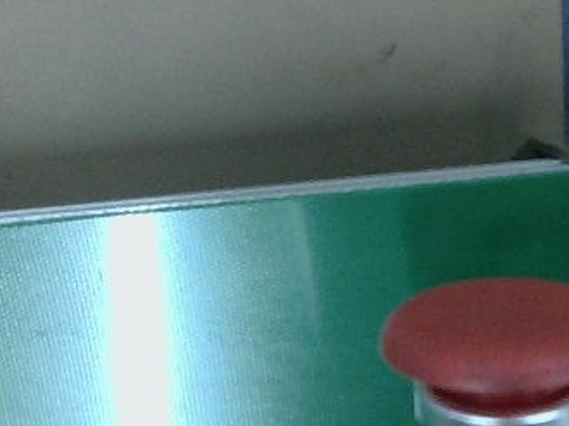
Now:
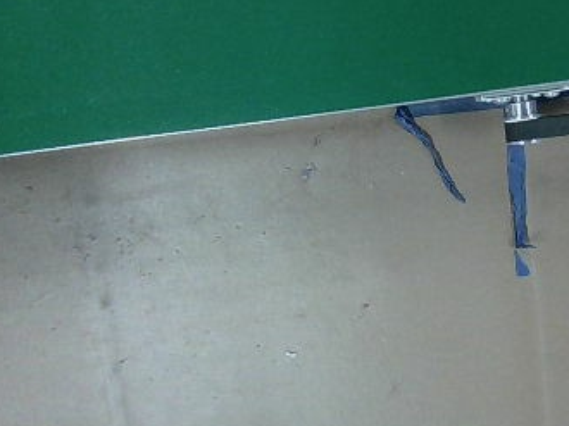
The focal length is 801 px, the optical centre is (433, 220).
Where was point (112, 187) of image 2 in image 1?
out of view
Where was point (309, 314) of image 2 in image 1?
out of view
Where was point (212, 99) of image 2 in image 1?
out of view
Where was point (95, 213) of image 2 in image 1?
out of view
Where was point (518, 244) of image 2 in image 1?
out of view
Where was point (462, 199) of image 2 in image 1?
out of view
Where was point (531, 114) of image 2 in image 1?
out of view
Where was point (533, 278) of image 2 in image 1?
out of view
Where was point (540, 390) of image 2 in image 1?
out of view
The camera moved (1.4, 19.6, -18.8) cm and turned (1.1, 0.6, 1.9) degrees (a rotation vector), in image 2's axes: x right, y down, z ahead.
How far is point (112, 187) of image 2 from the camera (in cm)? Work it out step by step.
Match in image 1: out of view, so can't triangulate
Estimated depth ≈ 45.4 cm
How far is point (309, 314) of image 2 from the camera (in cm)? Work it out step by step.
Match in image 1: out of view, so can't triangulate
Estimated depth ≈ 46.2 cm
